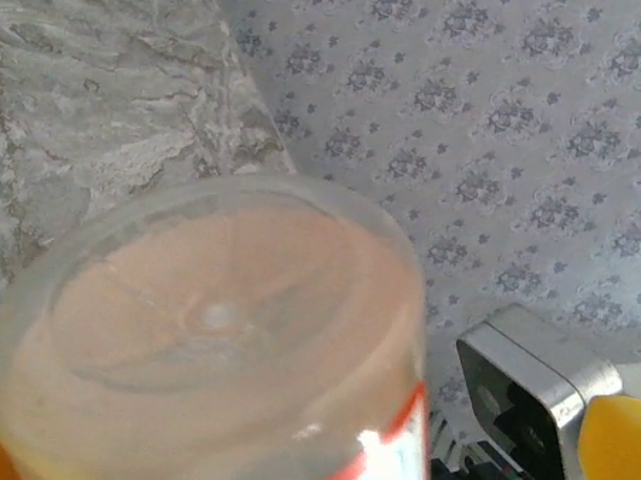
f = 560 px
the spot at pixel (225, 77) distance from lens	59.6 cm.
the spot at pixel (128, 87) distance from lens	47.3 cm.
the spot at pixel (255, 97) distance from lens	63.1 cm.
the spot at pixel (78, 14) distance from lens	45.4 cm.
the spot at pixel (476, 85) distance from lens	60.8 cm.
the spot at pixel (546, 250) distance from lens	62.4 cm.
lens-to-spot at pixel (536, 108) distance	58.8 cm.
